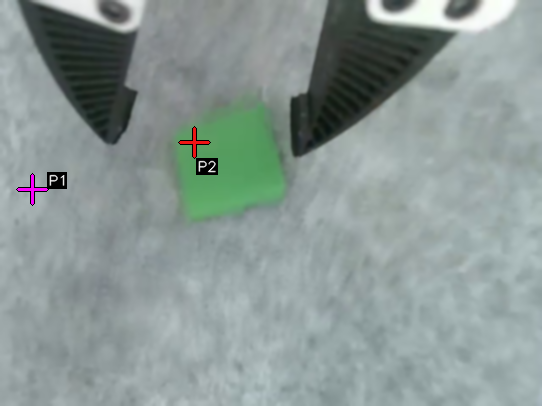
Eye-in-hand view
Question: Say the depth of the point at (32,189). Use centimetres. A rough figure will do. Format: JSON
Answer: {"answer_cm": 17}

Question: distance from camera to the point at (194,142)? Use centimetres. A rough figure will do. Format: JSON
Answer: {"answer_cm": 15}

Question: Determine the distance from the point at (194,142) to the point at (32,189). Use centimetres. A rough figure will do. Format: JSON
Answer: {"answer_cm": 8}

